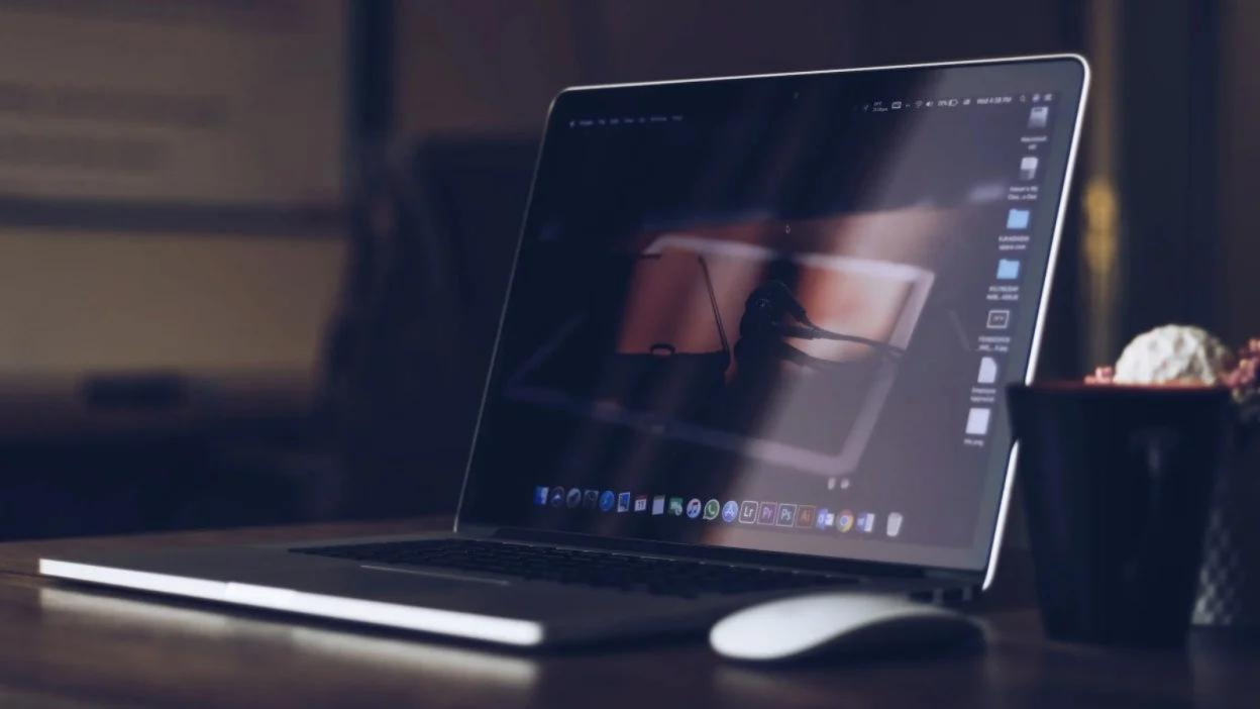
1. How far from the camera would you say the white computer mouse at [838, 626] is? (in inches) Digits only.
39
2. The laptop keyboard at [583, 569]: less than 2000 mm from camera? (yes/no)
yes
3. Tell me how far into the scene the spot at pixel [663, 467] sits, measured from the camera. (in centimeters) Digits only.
132
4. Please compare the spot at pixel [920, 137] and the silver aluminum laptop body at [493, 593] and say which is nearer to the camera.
silver aluminum laptop body at [493, 593]
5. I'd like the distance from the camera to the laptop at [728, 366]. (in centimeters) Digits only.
130
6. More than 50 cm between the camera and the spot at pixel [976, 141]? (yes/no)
yes
